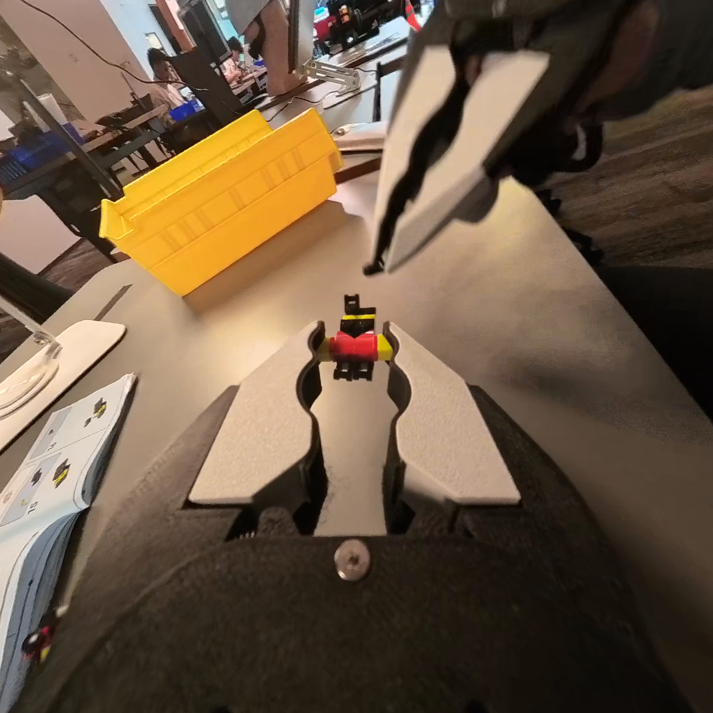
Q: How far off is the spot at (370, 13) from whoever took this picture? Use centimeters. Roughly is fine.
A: 257 centimeters
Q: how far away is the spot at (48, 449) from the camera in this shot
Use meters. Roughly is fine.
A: 0.27 meters
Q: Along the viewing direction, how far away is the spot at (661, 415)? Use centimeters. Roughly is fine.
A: 14 centimeters
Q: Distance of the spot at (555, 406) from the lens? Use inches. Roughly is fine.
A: 6 inches
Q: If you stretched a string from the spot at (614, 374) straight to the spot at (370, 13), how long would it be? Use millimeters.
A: 3815 millimeters
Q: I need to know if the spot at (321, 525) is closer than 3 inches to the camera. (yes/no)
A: no
